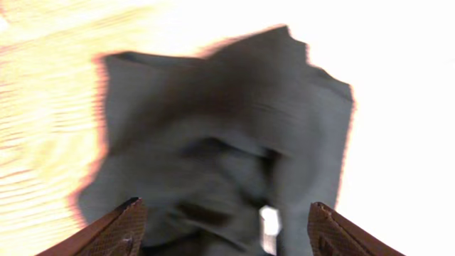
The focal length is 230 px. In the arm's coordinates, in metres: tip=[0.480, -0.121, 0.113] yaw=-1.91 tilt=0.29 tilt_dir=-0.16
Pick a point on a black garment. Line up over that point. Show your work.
Black garment: at (228, 121)
Spot straight below the gripper: (234, 144)
Offset right in the image ~ -0.005 m
Offset up in the image ~ 0.020 m
Image right, in the arm's axes = (cos(yaw), sin(yaw)) = (cos(-1.91), sin(-1.91)) = (-0.333, -0.943)
Image up, in the arm's axes = (-sin(yaw), cos(yaw)) = (0.943, -0.333)
Move = offset right * image right + offset up * image up = -0.005 * (-0.333, -0.943) + 0.020 * (0.943, -0.333) = (0.021, -0.002) m
Target = tip + move = (0.480, -0.121) + (0.021, -0.002) = (0.501, -0.123) m
Distance to move = sqrt(0.021**2 + (-0.002)**2) = 0.021 m
Lined up already (within 0.02 m)? 0.021 >= 0.02, so no
